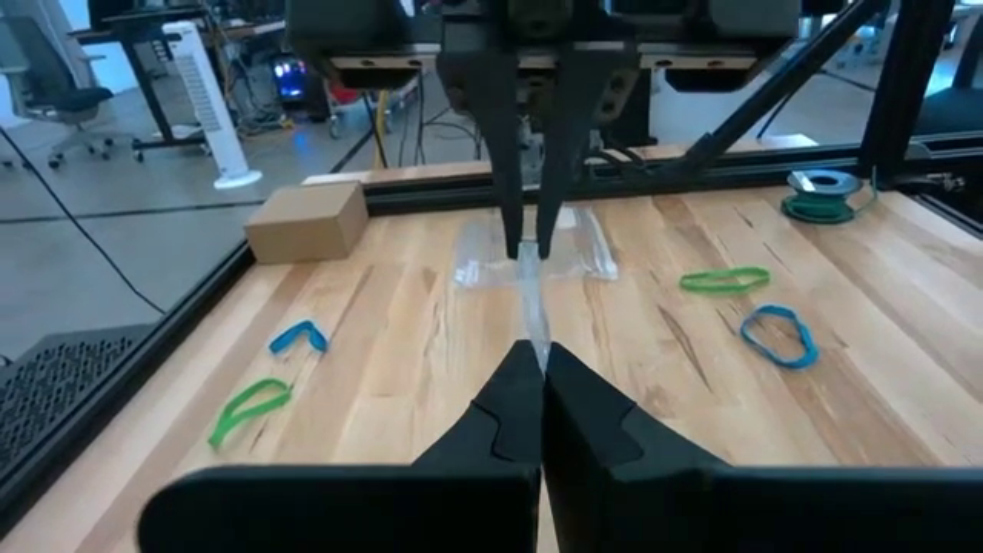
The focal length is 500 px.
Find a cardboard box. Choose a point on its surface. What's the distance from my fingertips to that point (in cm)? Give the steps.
Where the fingertips would meet: at (541, 368), depth: about 11.0 cm
Cardboard box: at (304, 228), depth: about 52.9 cm
Forward = object depth - fingertip depth = 52.9 - 11.0 = 41.9 cm
Right of the fingertips: about -21.3 cm
Down from the fingertips: about -7.6 cm
Total distance = sqrt(forward^2 + right^2 + down^2) = sqrt(41.9^2 + (-21.3)^2 + (-7.6)^2) = 47.6 cm
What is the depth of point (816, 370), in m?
0.334
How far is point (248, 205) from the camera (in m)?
2.848
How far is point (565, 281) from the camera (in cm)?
45.9
